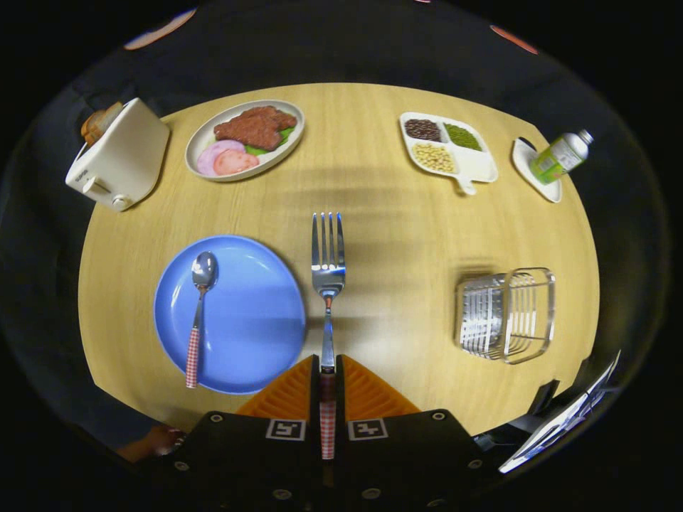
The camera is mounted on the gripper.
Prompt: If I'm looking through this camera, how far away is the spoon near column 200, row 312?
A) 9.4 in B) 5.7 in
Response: A)

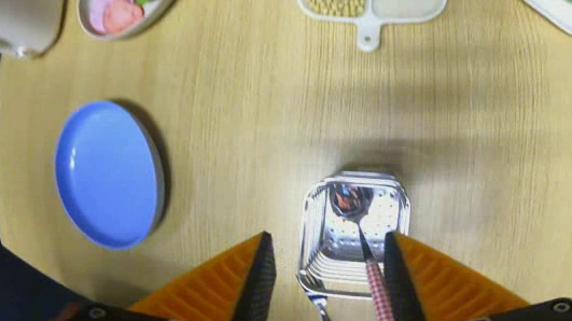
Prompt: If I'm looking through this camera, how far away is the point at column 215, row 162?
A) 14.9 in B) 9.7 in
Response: A)

